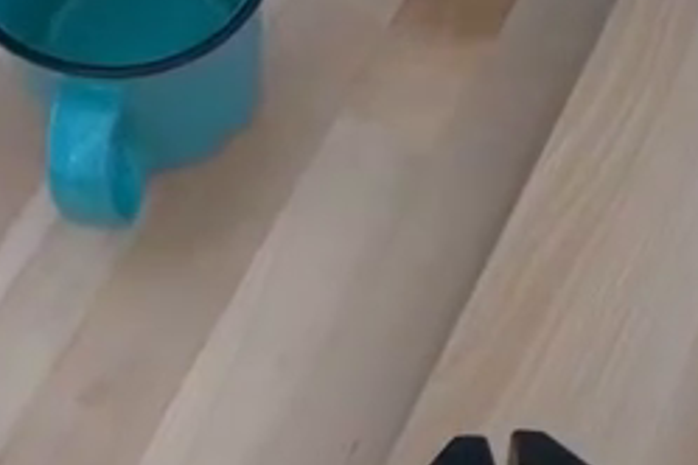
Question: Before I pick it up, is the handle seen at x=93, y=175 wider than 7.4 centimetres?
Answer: nope

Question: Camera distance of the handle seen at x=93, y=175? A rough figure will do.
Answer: approx. 32 centimetres

